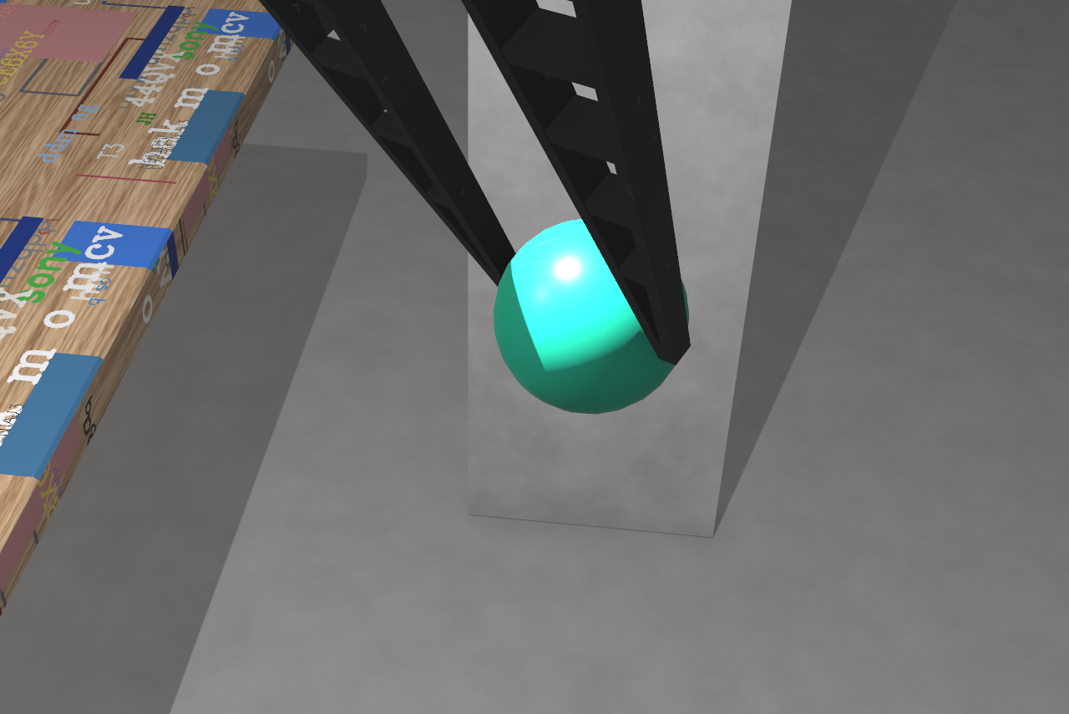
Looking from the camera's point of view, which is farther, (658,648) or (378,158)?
(378,158)

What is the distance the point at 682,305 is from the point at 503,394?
3.730ft

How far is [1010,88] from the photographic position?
2283 millimetres

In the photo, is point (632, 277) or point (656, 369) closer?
point (632, 277)

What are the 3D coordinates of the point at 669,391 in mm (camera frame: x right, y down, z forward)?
(127, 33, 1384)

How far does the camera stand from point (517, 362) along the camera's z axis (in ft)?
0.953

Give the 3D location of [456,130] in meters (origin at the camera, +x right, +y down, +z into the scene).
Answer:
(-0.114, -0.330, 2.134)

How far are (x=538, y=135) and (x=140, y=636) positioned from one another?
123.6 centimetres

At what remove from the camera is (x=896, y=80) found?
7.519ft

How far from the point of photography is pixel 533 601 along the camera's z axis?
4.680ft

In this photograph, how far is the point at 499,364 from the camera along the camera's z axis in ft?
4.543

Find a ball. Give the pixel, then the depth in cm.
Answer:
[573, 326], 28.1 cm

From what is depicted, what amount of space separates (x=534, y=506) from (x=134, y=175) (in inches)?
28.24

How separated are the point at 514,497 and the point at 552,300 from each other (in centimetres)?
121.8

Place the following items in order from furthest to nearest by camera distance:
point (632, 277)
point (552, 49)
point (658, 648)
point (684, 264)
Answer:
point (658, 648) → point (684, 264) → point (632, 277) → point (552, 49)

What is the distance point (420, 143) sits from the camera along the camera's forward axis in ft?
0.905

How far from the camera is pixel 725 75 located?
117.6cm

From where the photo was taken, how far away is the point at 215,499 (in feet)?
5.000
